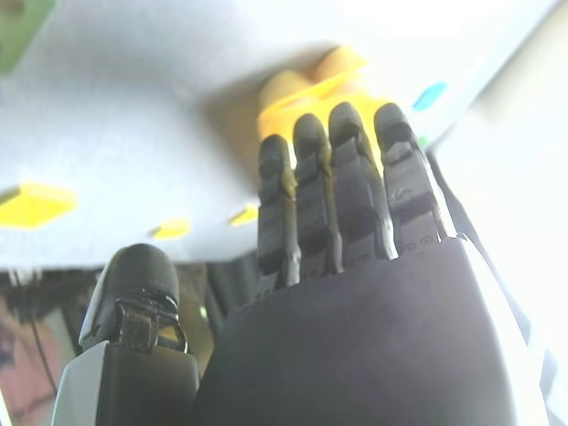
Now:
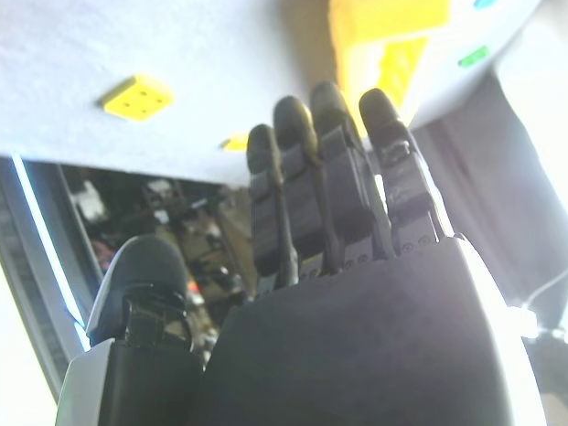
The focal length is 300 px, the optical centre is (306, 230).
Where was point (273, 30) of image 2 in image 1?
[197, 138]
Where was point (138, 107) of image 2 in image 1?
[29, 214]
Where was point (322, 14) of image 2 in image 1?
[253, 122]
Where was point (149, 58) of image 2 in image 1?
[39, 168]
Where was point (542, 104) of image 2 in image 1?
[478, 187]
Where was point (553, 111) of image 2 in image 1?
[488, 194]
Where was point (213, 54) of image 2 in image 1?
[125, 161]
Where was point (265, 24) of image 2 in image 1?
[187, 133]
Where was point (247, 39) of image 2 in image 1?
[166, 146]
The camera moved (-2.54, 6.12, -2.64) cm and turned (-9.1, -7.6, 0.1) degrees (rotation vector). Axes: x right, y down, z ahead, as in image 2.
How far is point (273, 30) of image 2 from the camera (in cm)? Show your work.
Match in image 1: (197, 138)
Lens distortion: small
Corrected for the turn = (197, 138) rotated by (9.1, 7.6, -0.1) degrees = (235, 88)
Shift in y = 88 - 30 = 58 px
Pixels from centre = 88 - 230 = -142 px
Depth = (focal length * move down - pixels from centre * move ahead) / shift = (300 * 6.12 - (-142) * (-2.64)) / 58 = (1836 - 374.88) / 58 = 1461.12 / 58 = 25.2 cm
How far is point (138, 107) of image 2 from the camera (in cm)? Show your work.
Match in image 1: (29, 214)
Lens distortion: small
Corrected for the turn = (29, 214) rotated by (9.1, 7.6, -0.1) degrees = (91, 170)
Shift in y = 170 - 107 = 63 px
Pixels from centre = 170 - 230 = -60 px
Depth = (focal length * move down - pixels from centre * move ahead) / shift = (300 * 6.12 - (-60) * (-2.64)) / 63 = (1836 - 158.4) / 63 = 1677.6 / 63 = 26.6 cm
